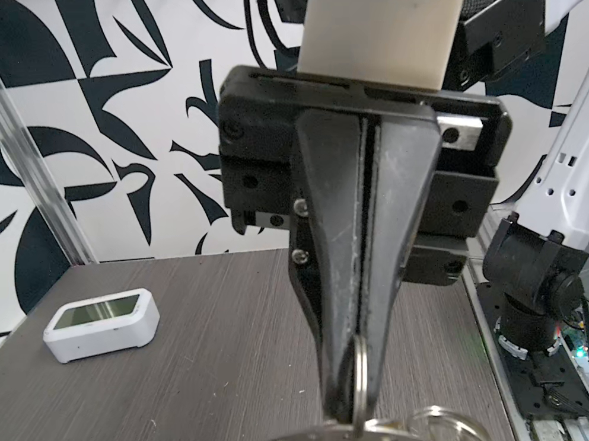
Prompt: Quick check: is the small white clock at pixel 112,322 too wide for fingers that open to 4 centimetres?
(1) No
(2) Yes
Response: (2) Yes

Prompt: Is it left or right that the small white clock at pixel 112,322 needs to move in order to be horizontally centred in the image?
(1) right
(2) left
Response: (1) right

